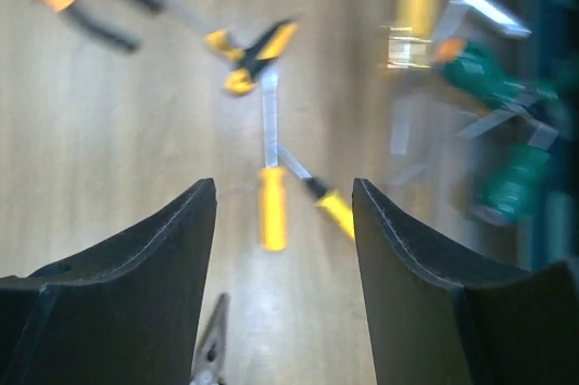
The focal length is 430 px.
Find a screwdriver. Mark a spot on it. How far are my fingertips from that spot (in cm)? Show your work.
Where the fingertips would meet: at (283, 189), depth ≈ 14.9 cm
Screwdriver: at (272, 193), depth ≈ 34.9 cm
Forward = object depth - fingertip depth = 34.9 - 14.9 = 20.0 cm
Right of the fingertips ≈ -1.7 cm
Down from the fingertips ≈ 2.9 cm
Straight-line distance = √(forward² + right² + down²) = √(20.0² + (-1.7)² + 2.9²) = 20.3 cm
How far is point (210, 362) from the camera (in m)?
0.331
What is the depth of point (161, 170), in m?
0.348
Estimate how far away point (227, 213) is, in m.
0.356
